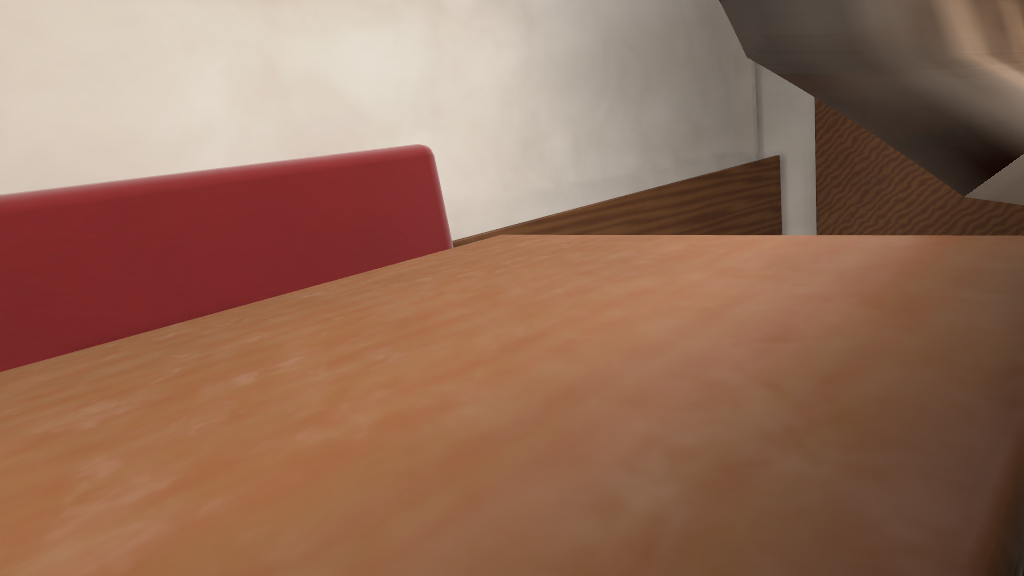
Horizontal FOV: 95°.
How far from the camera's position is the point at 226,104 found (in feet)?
4.14

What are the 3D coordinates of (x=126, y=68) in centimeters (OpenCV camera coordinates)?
(-93.5, -53.2, 113.4)

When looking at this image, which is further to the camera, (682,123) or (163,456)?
(682,123)

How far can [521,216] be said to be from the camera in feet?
6.24

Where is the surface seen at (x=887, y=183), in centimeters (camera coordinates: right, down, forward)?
(199.5, -55.5, 248.5)

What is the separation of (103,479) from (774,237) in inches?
24.32

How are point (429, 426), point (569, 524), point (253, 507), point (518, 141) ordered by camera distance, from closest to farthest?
point (569, 524), point (253, 507), point (429, 426), point (518, 141)

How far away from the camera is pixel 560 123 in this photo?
6.504 ft

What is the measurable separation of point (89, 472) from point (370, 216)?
975 mm

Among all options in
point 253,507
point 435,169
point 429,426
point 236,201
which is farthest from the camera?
point 435,169

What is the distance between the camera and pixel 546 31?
1.89m

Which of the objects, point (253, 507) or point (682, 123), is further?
point (682, 123)

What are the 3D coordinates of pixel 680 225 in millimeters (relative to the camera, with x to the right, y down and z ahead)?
(847, -314, 2350)

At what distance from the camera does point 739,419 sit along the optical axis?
21.1cm

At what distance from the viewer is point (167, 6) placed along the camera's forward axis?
46.06 inches

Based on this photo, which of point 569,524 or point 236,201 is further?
point 236,201

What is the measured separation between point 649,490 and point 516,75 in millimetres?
1880

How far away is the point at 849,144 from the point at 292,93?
2.78 meters

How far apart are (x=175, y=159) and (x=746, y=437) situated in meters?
1.45

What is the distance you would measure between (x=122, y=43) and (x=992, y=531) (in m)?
1.60

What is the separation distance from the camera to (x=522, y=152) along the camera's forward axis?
1876mm

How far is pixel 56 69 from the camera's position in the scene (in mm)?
1062

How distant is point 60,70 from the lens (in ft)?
3.50
